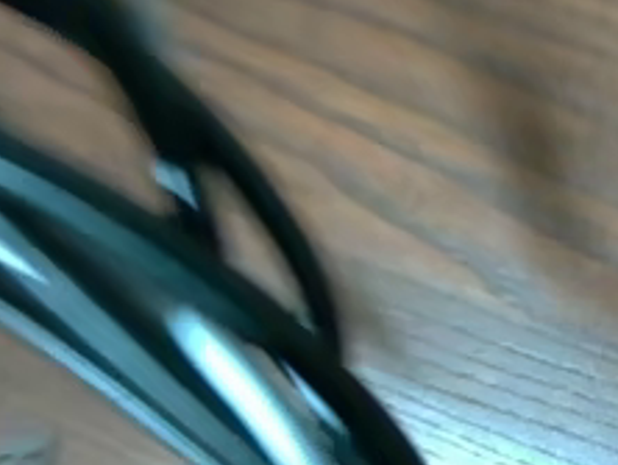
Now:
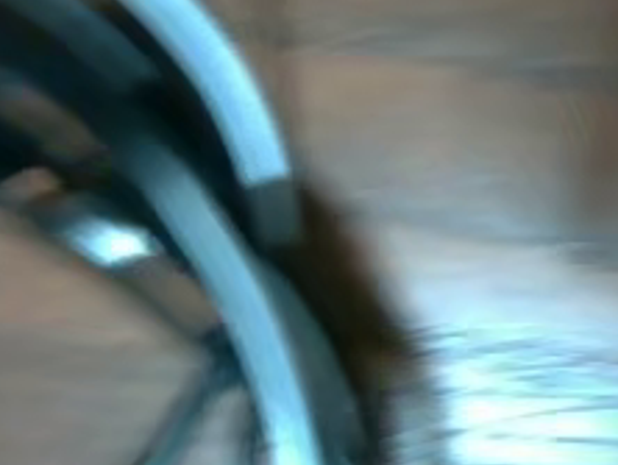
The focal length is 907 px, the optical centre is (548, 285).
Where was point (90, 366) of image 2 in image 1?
out of view
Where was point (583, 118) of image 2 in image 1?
out of view
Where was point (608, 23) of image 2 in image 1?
out of view
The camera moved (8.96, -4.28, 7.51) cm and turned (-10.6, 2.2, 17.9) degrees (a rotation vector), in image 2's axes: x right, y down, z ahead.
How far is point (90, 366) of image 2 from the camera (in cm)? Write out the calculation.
Match in image 1: out of view, so can't triangulate
Depth: about 15.7 cm
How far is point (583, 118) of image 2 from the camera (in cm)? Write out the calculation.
Match in image 1: out of view, so can't triangulate
Depth: about 13.1 cm
